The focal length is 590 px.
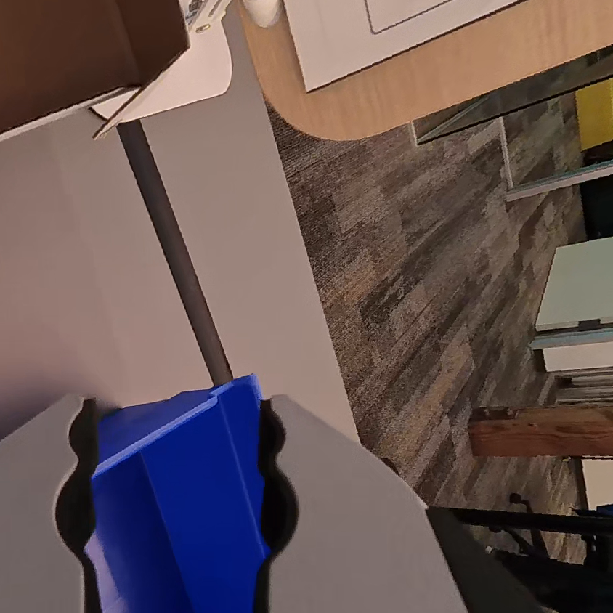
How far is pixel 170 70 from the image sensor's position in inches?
17.35

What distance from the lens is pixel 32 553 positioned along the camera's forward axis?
73 mm

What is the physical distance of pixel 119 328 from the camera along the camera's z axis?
368 mm

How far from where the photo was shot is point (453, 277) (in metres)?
3.095

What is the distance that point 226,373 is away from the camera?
45.2 cm

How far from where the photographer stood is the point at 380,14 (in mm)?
303

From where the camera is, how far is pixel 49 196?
0.339m

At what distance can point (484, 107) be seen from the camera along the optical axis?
3.373 metres

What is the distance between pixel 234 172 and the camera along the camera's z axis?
0.495 metres
